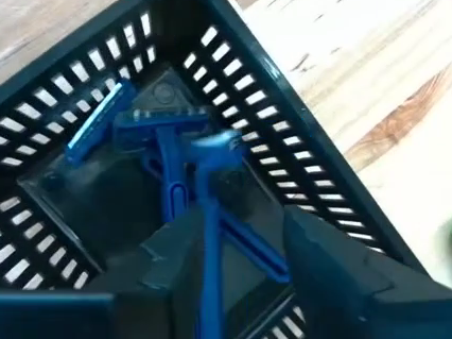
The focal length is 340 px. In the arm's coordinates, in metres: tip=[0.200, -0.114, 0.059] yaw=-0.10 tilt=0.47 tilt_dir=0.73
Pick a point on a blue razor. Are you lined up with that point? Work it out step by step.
Blue razor: pixel (181, 180)
Spot straight below the gripper: (212, 208)
Gap right in the picture ≈ -0.013 m
Gap up in the picture ≈ 0.012 m
Picture right, in the arm's axes = (cos(yaw), sin(yaw)) = (cos(-0.10), sin(-0.10)) = (0.995, -0.100)
Picture up, in the arm's axes = (-sin(yaw), cos(yaw)) = (0.100, 0.995)
Move = gap right × picture right + gap up × picture up = -0.013 × (0.995, -0.100) + 0.012 × (0.100, 0.995) = (-0.012, 0.013) m
Target = tip + move = (0.200, -0.114) + (-0.012, 0.013) = (0.188, -0.101) m
Distance to move = √((-0.012)² + 0.013²) = 0.018 m
Lined up (within 0.02 m)? 0.018 < 0.02, so yes
